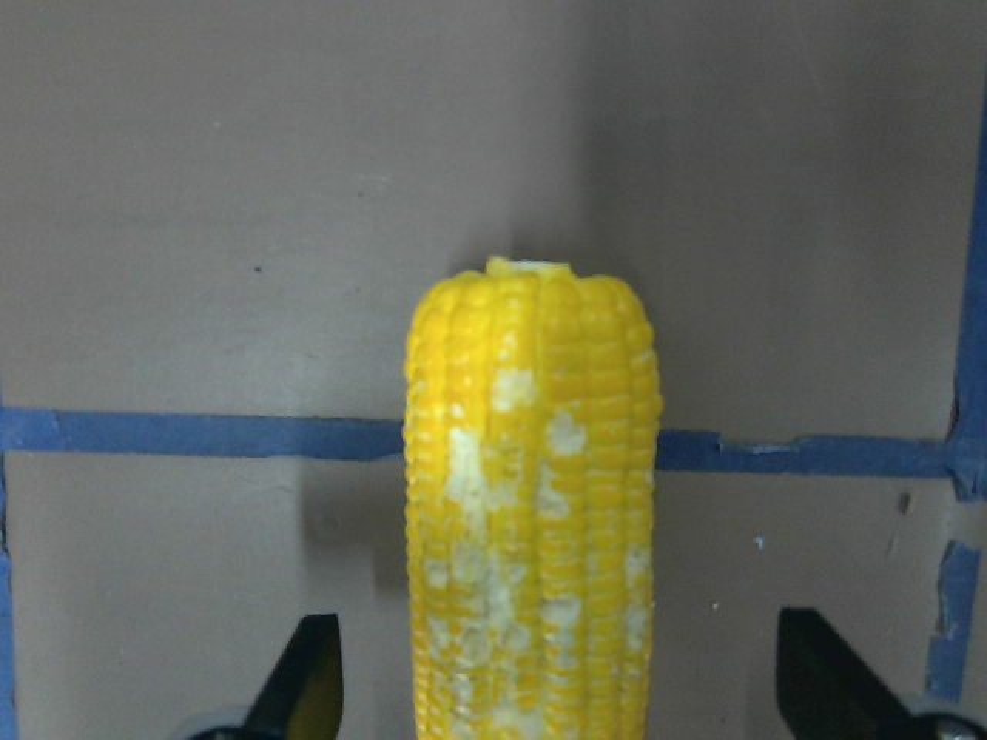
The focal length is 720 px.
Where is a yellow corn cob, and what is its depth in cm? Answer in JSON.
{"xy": [532, 366], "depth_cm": 12.1}
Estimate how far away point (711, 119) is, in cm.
16.4
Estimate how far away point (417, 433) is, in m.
0.134
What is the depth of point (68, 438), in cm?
16.9
